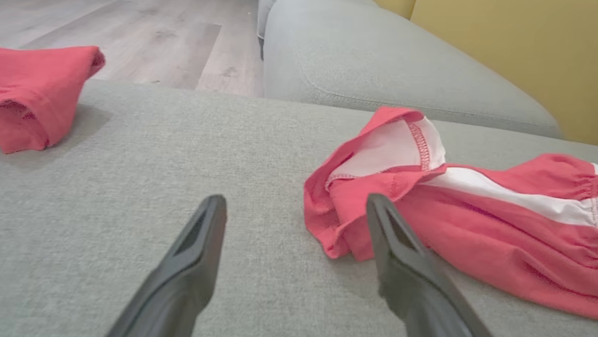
Comparing the surface at (559, 205) with the surface at (88, 106), the nearer to the camera is the surface at (559, 205).
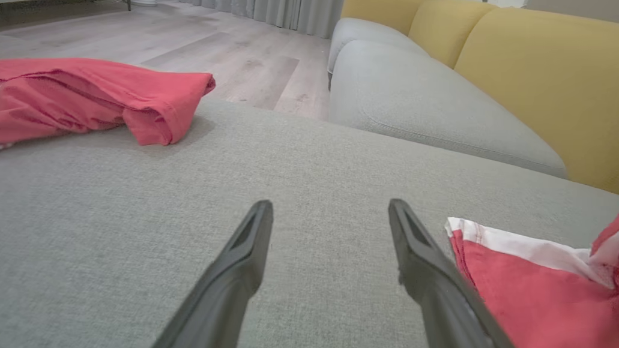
Comparing the surface at (296, 33) with the surface at (478, 83), the nearer to the camera is the surface at (478, 83).
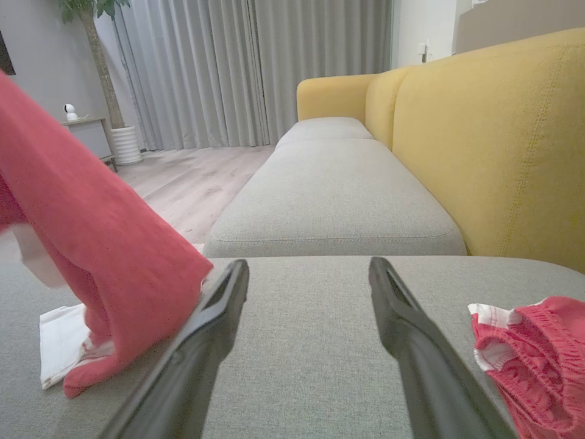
Comparing the surface at (86, 49) with the surface at (332, 421), the nearer to the camera is the surface at (332, 421).
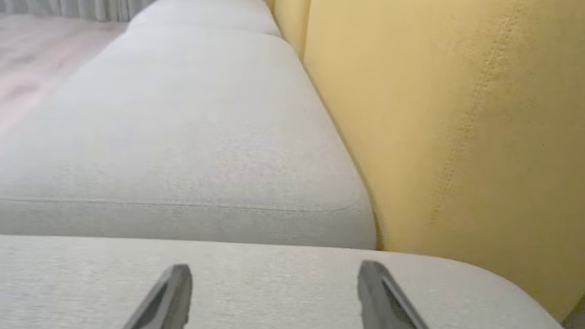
Comparing the surface at (547, 63) with the surface at (289, 294), the nearer to the camera is the surface at (289, 294).
